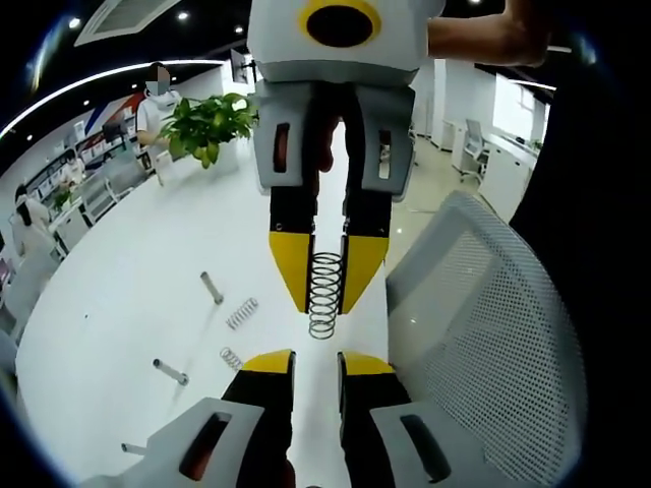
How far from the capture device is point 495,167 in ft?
5.473

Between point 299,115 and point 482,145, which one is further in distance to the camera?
point 482,145

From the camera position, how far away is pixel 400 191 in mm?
98

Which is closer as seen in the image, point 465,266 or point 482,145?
point 465,266

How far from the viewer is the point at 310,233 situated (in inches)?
4.10

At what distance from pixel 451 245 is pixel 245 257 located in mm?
316

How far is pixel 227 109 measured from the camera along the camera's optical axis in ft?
1.698

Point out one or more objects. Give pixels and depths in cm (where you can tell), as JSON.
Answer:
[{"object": "held spring", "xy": [326, 294], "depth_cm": 11.5}, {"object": "grey mesh chair", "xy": [479, 306]}]

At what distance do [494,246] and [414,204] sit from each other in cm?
206.0

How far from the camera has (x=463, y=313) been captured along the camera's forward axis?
0.200 meters

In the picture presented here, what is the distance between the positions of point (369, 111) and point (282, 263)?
0.294 ft

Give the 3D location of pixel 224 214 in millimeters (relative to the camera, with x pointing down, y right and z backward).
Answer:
(-95, -232, -478)

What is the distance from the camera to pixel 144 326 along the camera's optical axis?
24.7 centimetres

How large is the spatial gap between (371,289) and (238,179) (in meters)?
0.574

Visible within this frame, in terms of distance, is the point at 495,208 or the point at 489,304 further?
the point at 495,208

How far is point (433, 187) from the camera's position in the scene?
90.32 inches

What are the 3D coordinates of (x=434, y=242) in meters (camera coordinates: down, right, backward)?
(-0.014, 0.142, -0.239)

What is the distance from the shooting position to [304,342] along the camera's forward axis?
0.243 metres
